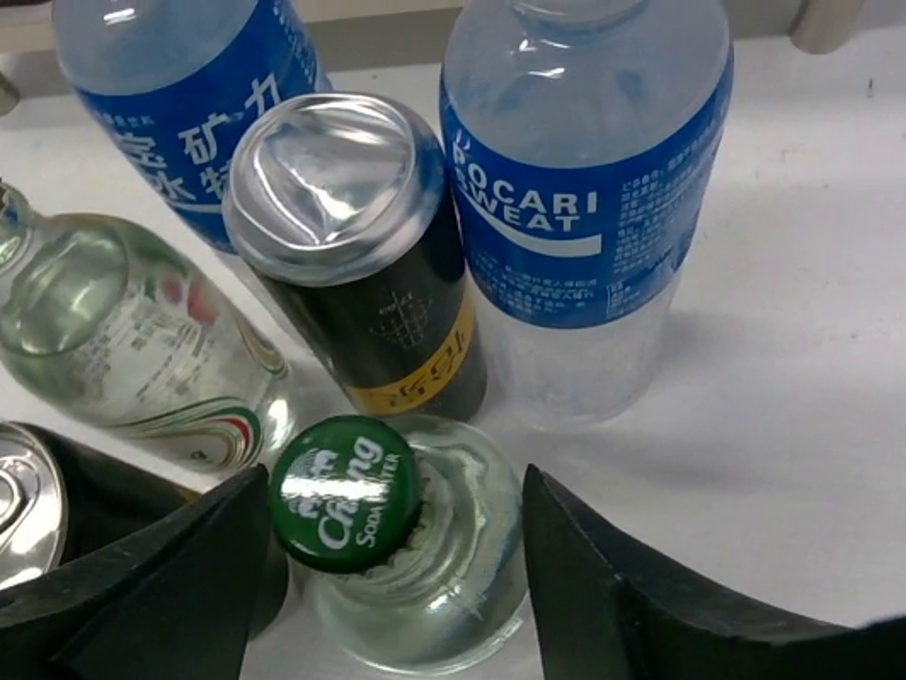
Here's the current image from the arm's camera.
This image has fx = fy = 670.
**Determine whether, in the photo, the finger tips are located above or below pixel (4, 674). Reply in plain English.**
The finger tips appear above pixel (4, 674) in the photo.

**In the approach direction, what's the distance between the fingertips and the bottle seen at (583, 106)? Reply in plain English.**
Around 0.040 metres forward.

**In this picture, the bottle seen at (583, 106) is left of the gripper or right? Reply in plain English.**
Right.

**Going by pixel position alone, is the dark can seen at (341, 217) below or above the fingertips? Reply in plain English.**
In the image, the dark can seen at (341, 217) is above the fingertips.

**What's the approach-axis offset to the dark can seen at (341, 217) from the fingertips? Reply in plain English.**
Around 0.048 metres to go.

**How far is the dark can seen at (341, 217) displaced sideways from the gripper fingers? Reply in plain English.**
It's 0.012 metres left.

